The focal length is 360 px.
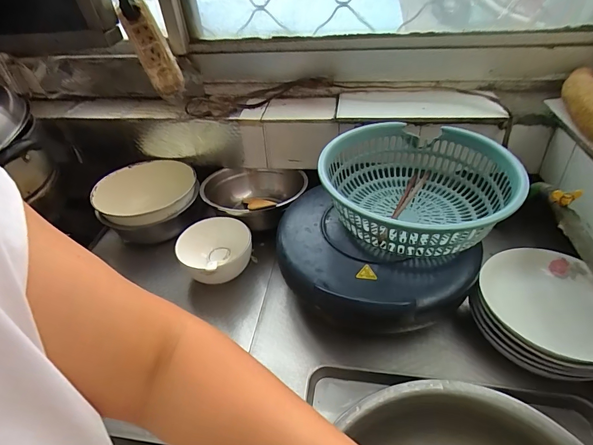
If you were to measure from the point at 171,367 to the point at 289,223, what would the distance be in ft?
1.223

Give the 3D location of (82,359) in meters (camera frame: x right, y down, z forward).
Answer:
(-0.127, 0.082, 0.213)

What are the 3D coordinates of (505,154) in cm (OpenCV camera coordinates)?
(30.9, -10.0, 53.0)

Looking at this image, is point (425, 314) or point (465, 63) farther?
point (465, 63)

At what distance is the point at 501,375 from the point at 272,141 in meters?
0.562

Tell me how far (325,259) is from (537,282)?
0.321m

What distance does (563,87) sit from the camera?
62.6 cm

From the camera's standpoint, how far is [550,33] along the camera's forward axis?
0.633 meters

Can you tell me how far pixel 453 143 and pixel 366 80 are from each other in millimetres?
227

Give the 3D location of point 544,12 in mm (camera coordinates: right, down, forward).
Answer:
(550, -467, 796)

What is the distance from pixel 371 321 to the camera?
1.634 ft

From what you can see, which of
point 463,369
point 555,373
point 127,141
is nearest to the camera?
point 555,373

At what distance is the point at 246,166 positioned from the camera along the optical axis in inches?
31.03

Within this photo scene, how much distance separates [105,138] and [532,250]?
2.833 ft

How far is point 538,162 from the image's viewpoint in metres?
0.702

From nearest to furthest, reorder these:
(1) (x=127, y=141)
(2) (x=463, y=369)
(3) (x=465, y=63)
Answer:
(2) (x=463, y=369), (3) (x=465, y=63), (1) (x=127, y=141)

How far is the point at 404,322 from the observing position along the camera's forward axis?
48.7 cm

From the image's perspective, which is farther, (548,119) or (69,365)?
(548,119)

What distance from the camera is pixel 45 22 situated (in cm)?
67.1

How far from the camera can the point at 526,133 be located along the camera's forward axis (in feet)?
2.187

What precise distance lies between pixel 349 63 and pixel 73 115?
60.4cm

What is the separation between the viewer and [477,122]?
2.099 ft

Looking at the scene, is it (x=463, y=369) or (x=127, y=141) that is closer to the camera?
(x=463, y=369)
